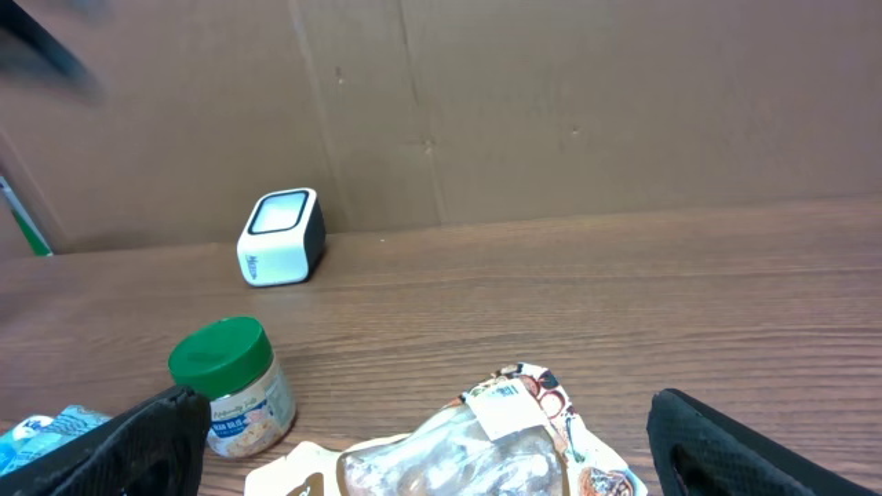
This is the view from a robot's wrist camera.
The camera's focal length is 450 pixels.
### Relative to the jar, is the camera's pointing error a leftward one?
no

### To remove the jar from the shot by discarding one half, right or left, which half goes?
left

